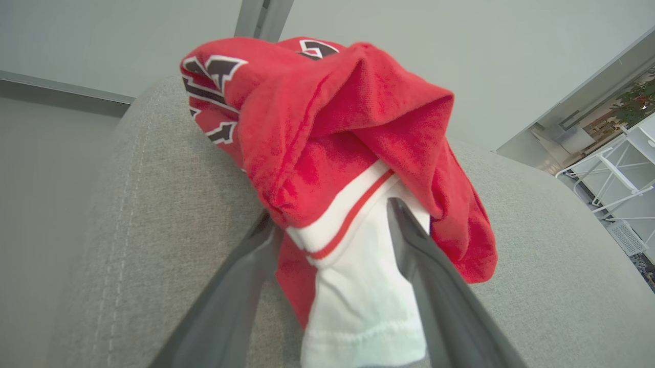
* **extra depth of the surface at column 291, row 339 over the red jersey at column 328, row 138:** 2.5 cm
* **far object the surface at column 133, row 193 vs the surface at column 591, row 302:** the surface at column 591, row 302
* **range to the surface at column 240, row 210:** 16.4 cm
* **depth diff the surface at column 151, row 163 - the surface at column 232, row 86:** 7.3 cm
